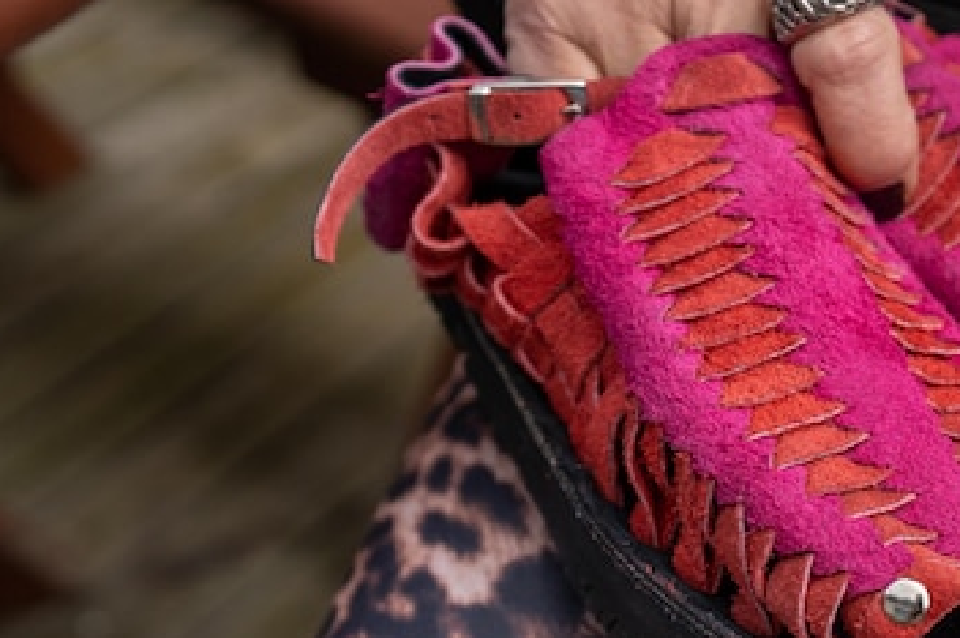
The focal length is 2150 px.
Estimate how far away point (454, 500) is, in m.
0.658
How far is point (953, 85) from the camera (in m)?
0.612
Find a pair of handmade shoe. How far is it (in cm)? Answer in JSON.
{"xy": [906, 388], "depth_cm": 53.4}
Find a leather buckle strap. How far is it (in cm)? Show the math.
Location: (454, 124)
Endpoints: (317, 208), (615, 80)
Apparent size = √((615 − 317)² + (208 − 80)²) = 324 px
Actual size ≈ 8.9 cm
Depth = focal length × actual size ÷ apparent size = 2150 × 8.9 ÷ 324 = 59.1 cm
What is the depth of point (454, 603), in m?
0.626
